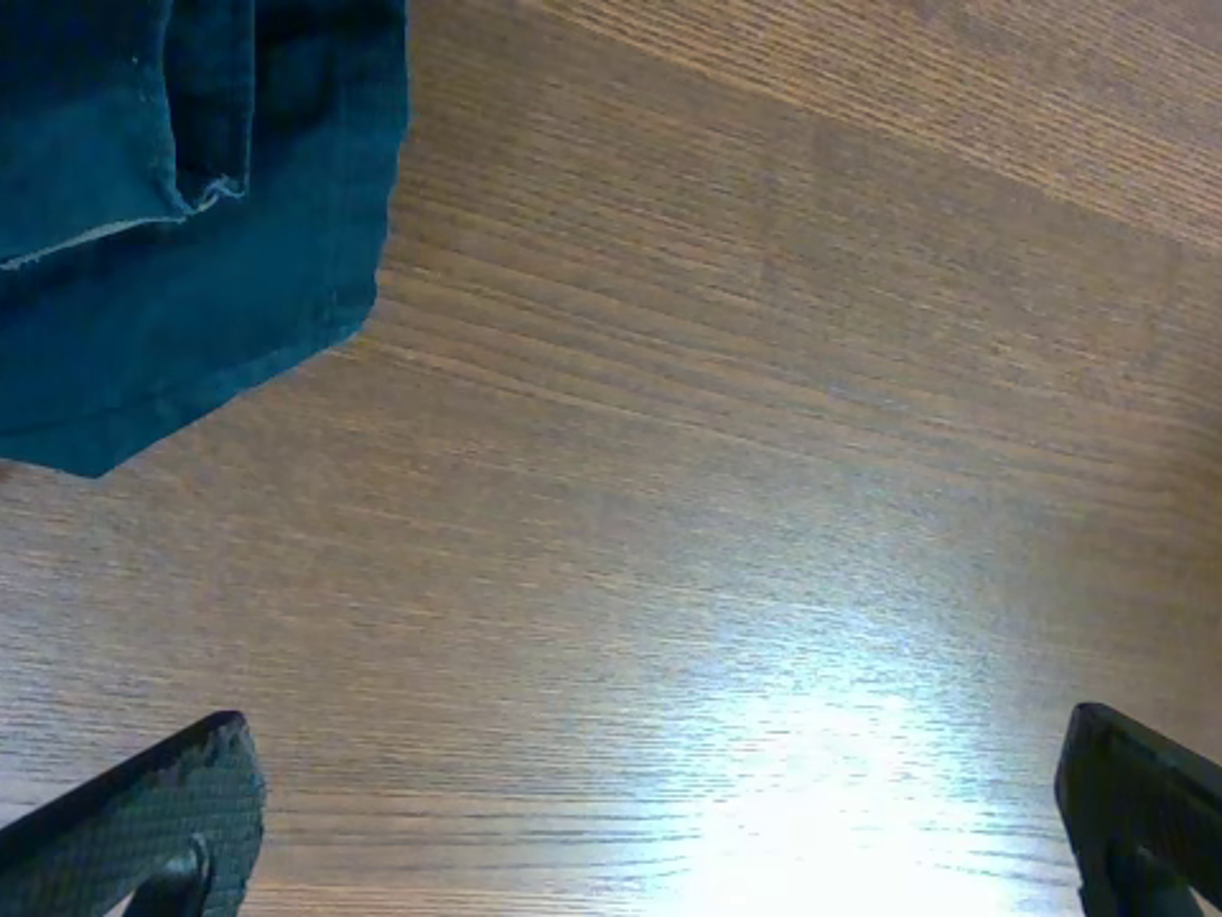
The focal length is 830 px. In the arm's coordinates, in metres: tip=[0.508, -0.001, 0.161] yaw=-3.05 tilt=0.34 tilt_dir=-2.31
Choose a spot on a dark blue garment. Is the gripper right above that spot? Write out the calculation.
Dark blue garment: pixel (108, 207)
Spot straight below the gripper: (527, 447)
Offset right in the picture: about -0.071 m
Offset up in the picture: about 0.063 m
Picture right, in the arm's axes = (cos(yaw), sin(yaw)) = (cos(-3.05), sin(-3.05)) = (-0.996, -0.091)
Picture up, in the arm's axes = (-sin(yaw), cos(yaw)) = (0.091, -0.996)
Move = offset right * picture right + offset up * picture up = -0.071 * (-0.996, -0.091) + 0.063 * (0.091, -0.996) = (0.076, -0.056) m
Goal = tip + move = (0.508, -0.001) + (0.076, -0.056) = (0.584, -0.057) m
Distance to move = sqrt(0.076^2 + (-0.056)^2) = 0.094 m
Lined up (within 0.02 m)? 0.094 >= 0.02, so no
